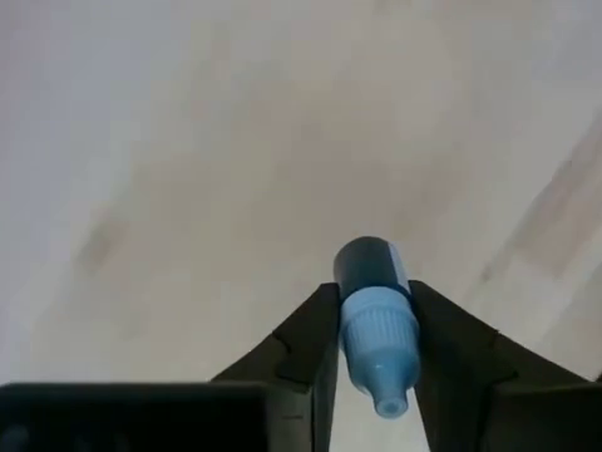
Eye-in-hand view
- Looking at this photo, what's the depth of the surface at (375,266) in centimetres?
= 9.6
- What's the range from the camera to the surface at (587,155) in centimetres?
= 16.3
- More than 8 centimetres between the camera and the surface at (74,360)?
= yes
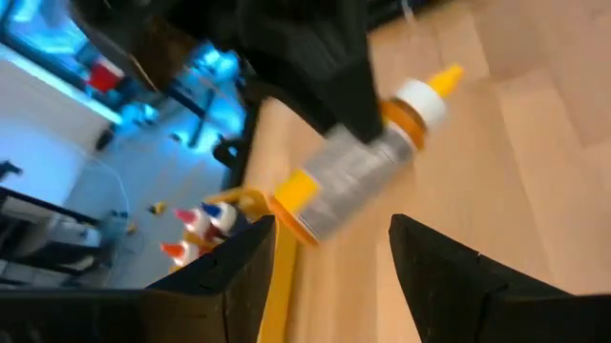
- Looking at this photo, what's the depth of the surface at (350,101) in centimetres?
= 13.7
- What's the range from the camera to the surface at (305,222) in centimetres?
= 14.0
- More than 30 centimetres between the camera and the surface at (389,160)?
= no
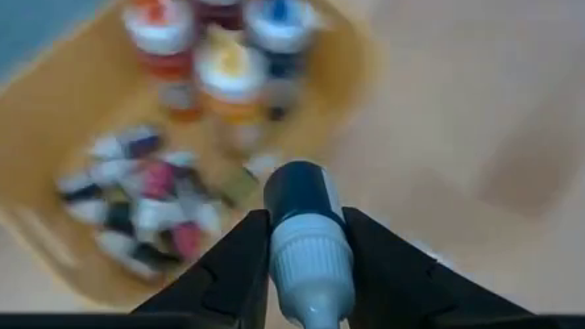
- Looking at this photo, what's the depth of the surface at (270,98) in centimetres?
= 26.9
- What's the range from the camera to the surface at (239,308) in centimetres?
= 5.8
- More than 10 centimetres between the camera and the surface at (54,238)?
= yes
